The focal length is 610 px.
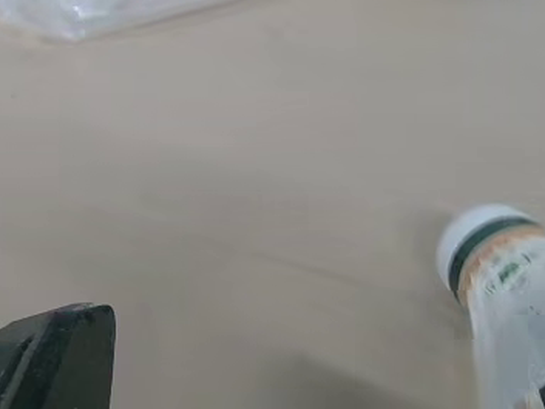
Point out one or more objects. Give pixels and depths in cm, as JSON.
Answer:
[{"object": "shuttlecock", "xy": [524, 298], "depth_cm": 10.4}]

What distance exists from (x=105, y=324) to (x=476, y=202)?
115 millimetres

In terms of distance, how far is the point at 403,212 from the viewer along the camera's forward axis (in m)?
0.170

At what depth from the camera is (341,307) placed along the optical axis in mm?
145

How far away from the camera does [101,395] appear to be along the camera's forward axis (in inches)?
3.39

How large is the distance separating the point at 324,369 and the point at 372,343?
1.3 cm

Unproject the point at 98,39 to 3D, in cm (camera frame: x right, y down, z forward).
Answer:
(-8.0, -7.5, 28.5)

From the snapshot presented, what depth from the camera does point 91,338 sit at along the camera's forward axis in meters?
0.085

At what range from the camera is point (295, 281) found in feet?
0.501

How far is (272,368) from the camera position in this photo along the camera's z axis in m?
0.131

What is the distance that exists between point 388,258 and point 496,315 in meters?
0.048

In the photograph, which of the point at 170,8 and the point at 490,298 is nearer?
the point at 490,298

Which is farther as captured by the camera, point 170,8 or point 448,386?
point 170,8

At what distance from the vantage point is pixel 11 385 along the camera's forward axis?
64mm

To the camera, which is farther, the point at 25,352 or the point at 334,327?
the point at 334,327

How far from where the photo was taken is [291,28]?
27.7 centimetres

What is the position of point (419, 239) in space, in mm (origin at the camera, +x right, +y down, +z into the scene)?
(39, 9, 161)
